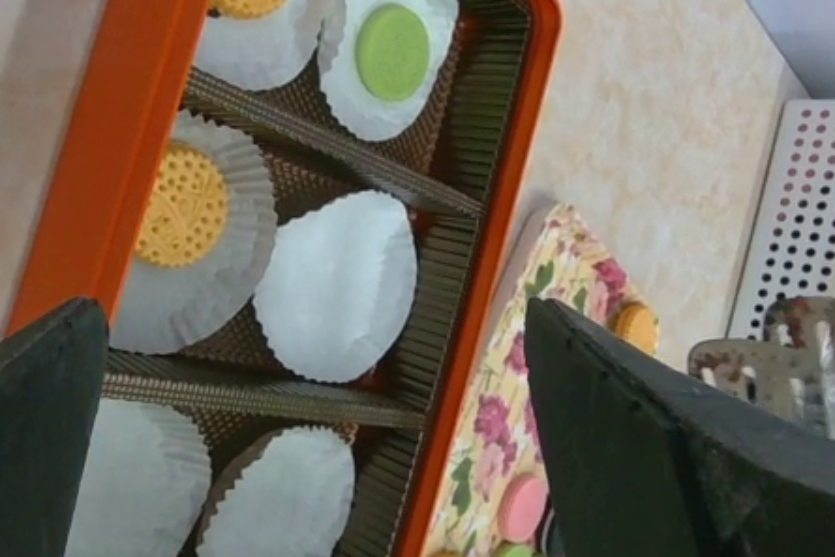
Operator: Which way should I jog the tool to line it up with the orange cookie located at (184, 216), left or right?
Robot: left
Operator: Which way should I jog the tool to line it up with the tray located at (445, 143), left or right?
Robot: right
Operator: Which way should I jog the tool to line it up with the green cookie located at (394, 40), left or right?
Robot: right
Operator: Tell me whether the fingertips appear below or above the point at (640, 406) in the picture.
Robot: above
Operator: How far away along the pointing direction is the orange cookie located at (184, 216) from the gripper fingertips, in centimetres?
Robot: approx. 11.7 cm
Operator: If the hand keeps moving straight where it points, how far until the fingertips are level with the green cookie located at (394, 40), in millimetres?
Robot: approx. 227 mm
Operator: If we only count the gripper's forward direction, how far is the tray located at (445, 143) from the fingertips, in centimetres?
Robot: approx. 21.8 cm
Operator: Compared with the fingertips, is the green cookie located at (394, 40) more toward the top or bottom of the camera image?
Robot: top
